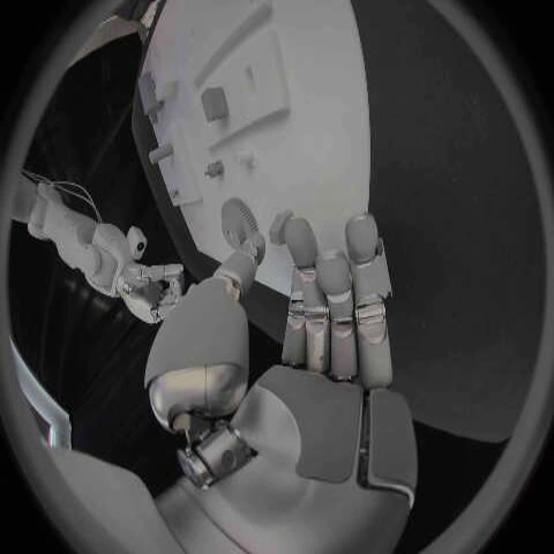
<question>Between the surface at (x=282, y=261) and the surface at (x=359, y=166), how far is it?</question>
<answer>~11.5 centimeters</answer>
<question>Where in the image can you see the task board?</question>
<answer>(x=313, y=151)</answer>
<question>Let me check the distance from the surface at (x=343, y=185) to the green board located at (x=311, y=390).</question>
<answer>I can't see the green board here.</answer>
